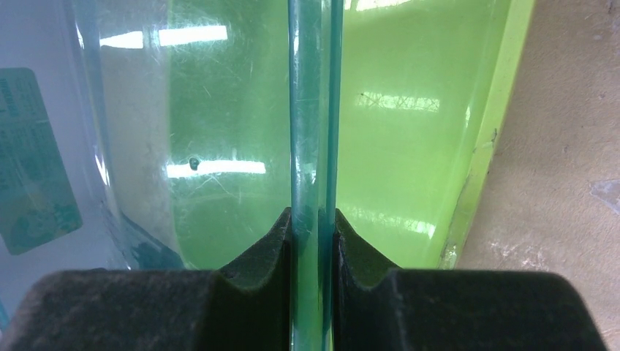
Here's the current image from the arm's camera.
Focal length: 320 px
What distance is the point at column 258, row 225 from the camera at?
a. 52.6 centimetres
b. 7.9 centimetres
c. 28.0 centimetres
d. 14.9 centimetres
c
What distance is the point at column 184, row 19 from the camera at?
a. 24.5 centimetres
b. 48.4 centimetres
a
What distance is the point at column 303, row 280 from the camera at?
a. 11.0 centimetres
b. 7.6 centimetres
a
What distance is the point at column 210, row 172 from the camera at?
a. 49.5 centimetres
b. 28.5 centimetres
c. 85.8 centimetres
b
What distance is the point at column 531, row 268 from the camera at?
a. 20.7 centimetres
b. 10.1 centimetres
a
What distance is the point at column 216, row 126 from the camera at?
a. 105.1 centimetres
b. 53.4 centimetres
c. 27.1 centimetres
c
